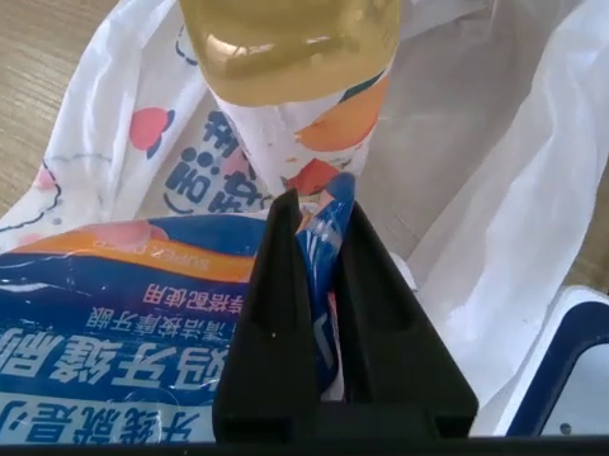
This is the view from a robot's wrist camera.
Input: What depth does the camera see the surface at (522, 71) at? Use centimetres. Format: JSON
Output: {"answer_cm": 22.9}
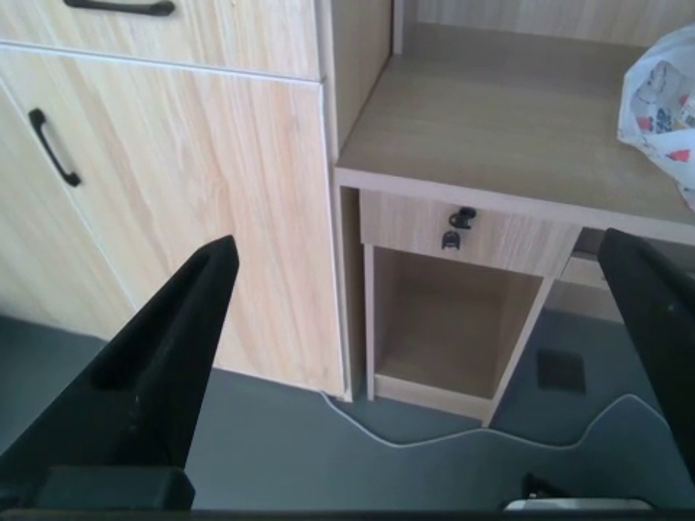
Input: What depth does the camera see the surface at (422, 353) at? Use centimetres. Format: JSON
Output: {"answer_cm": 94.4}
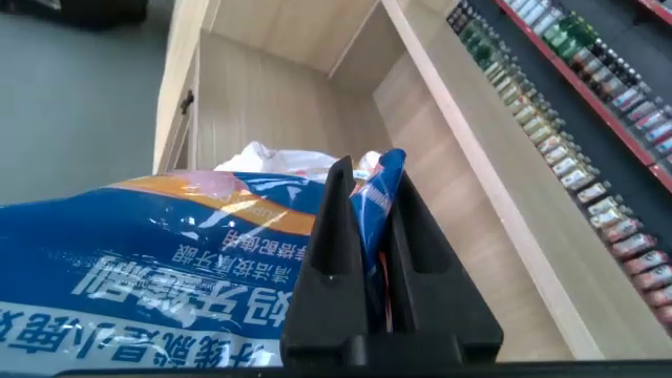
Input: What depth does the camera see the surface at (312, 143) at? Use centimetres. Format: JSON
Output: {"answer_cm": 59.1}
